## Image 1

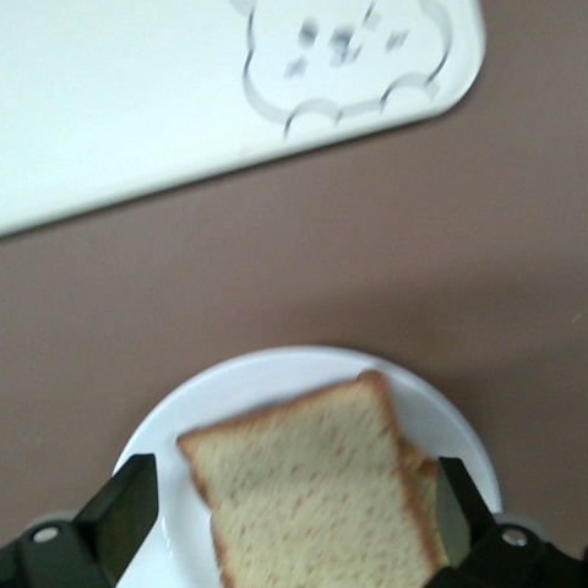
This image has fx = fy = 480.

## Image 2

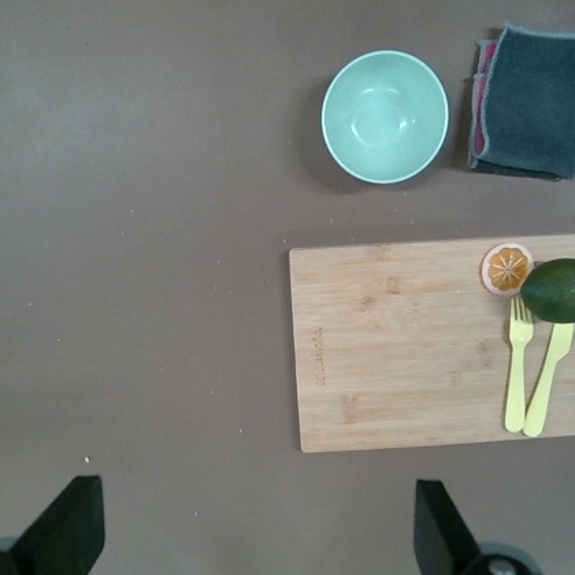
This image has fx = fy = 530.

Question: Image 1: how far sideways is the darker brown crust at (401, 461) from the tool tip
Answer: About 4.6 cm to the right.

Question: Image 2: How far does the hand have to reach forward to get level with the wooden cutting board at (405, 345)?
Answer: 42.3 cm ahead.

